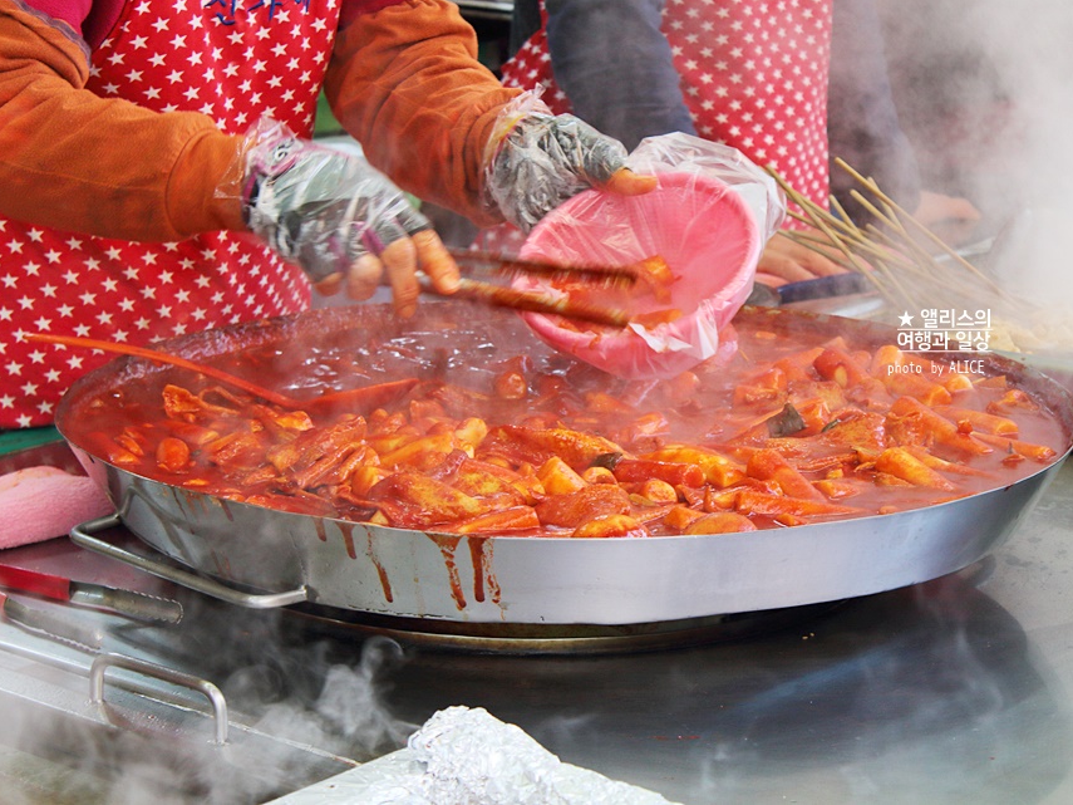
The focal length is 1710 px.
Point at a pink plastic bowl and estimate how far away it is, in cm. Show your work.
Location: (649, 231)
Edge pixels: (526, 319), (757, 226)
Size in pixels = √((757 − 526)² + (319 − 226)²) = 249 px
Physical size ≈ 21.2 cm
Distance from the camera = focal length × physical size ÷ size in pixels = 1710 × 21.2 ÷ 249 = 145.6 cm
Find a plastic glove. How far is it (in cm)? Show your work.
Location: (339, 217)
Edge pixels: (244, 155), (447, 293)
Size in pixels = √((447 − 244)² + (293 − 155)²) = 245 px
Physical size ≈ 18.0 cm
Distance from the camera = focal length × physical size ÷ size in pixels = 1710 × 18.0 ÷ 245 = 125.6 cm
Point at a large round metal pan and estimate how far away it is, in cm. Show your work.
Location: (546, 565)
Edge pixels: (87, 467), (1005, 535)
Size in pixels = √((1005 − 87)² + (535 − 467)²) = 921 px
Physical size ≈ 58.6 cm
Distance from the camera = focal length × physical size ÷ size in pixels = 1710 × 58.6 ÷ 921 = 108.8 cm
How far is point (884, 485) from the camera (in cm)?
124.7
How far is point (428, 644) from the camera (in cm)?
118.1
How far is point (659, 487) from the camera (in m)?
1.21
